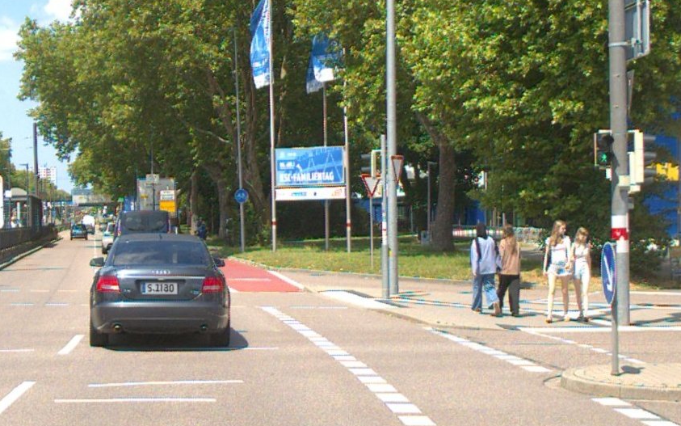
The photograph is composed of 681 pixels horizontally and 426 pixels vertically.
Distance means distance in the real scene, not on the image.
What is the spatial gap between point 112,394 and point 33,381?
3.95 feet

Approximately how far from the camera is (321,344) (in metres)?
16.6

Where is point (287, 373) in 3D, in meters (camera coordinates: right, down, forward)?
(-0.56, 1.59, 13.47)

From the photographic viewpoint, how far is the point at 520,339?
60.3 ft

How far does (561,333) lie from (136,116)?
4698 cm

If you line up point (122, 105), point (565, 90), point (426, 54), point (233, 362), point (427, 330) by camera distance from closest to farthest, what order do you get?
point (233, 362) → point (427, 330) → point (565, 90) → point (426, 54) → point (122, 105)

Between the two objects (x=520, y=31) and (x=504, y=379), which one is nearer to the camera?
(x=504, y=379)

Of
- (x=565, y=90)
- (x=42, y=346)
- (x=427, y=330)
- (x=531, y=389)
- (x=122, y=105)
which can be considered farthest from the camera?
(x=122, y=105)

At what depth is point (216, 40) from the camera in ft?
220

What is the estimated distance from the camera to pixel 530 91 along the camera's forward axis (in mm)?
37142

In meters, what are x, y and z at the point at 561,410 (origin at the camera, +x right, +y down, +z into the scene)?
(1.86, 1.59, 11.24)

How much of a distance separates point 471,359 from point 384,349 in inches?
65.1

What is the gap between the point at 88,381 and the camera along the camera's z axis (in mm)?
12907

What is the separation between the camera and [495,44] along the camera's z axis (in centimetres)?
3797

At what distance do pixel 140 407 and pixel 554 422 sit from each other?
339cm

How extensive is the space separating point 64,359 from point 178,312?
1540mm

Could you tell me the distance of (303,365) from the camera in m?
14.4

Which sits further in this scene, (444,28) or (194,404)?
(444,28)

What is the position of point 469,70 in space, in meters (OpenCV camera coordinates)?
(3.76, -3.95, 38.74)

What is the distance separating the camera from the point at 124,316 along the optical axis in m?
15.6

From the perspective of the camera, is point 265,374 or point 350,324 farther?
point 350,324

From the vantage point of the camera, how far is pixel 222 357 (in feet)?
50.2

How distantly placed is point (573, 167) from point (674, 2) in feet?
17.4
